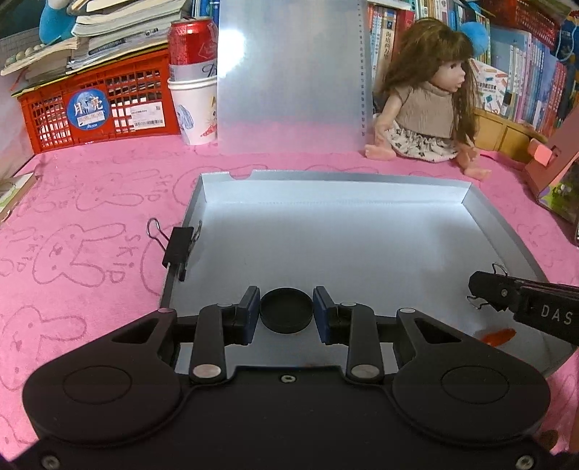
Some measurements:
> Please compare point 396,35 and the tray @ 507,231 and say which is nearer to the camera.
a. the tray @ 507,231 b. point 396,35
a.
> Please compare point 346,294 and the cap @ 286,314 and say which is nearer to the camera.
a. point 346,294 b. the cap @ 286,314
b.
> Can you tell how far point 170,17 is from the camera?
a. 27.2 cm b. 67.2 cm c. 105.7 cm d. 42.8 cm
a.
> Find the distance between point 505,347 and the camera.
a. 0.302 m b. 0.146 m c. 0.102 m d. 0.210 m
b.
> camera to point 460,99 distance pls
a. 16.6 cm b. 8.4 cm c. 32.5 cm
c.
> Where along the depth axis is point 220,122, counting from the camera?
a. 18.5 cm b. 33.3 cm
b.
